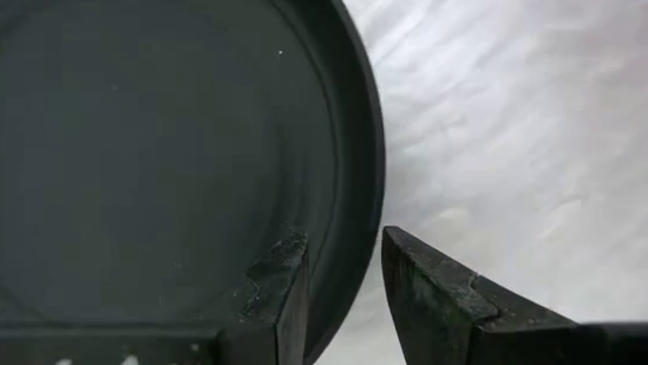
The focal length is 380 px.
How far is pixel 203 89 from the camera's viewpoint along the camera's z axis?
0.139 meters

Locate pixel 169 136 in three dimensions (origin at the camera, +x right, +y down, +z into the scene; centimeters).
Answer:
(-5.7, -1.7, 13.9)

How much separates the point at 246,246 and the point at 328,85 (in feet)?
0.218

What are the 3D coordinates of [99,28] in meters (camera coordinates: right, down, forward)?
(-0.082, -0.056, 0.136)

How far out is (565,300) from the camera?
0.151m

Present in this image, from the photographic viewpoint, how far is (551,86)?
0.149 meters

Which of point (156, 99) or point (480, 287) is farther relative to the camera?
point (156, 99)

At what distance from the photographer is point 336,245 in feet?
0.463

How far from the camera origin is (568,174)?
15.0 cm

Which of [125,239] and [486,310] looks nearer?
[486,310]

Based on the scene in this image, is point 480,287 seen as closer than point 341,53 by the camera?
Yes

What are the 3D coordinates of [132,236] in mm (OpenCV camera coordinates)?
(-71, 20, 139)

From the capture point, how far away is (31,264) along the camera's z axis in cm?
13.7

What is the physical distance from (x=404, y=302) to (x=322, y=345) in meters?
0.064

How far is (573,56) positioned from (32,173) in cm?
20.9

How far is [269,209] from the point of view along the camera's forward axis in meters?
0.141

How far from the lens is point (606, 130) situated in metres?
0.149

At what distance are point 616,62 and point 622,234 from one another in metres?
0.066

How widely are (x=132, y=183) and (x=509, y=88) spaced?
0.148 metres

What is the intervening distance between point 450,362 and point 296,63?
11.0cm

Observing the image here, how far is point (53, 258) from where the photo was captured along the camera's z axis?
0.138 meters
